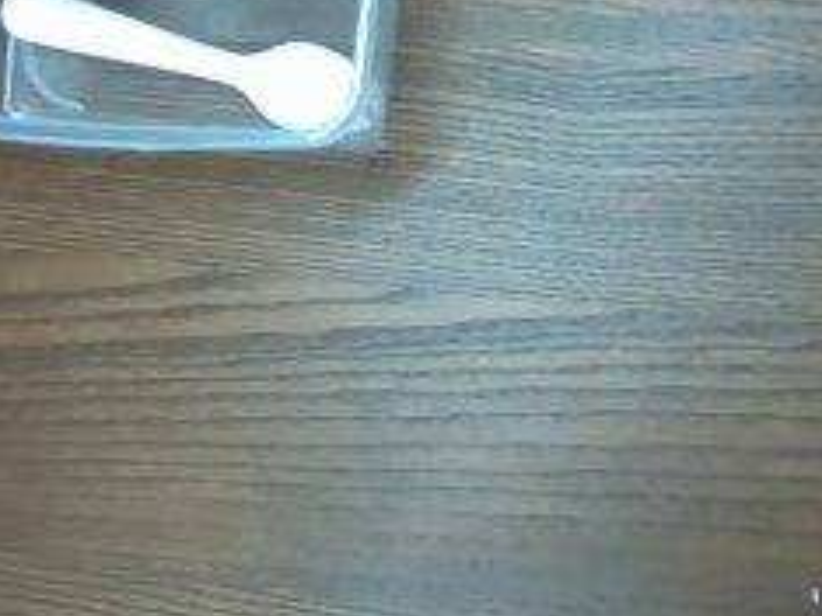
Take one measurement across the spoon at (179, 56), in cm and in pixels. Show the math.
Real span ≈ 14.6 cm
Edges: (0, 12), (350, 99)
Span in pixels = √((350 − 0)² + (99 − 12)²) = 361 px
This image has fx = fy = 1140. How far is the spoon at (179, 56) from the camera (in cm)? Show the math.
Depth = focal length × real span / span in pixels = 1140 × 14.6 / 361 = 46.1 cm
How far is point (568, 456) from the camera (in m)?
0.416
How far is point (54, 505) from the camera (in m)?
0.453
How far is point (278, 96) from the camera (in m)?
0.429
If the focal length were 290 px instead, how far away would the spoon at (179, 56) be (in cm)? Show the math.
Depth = focal length × real span / span in pixels = 290 × 14.6 / 361 = 11.7 cm
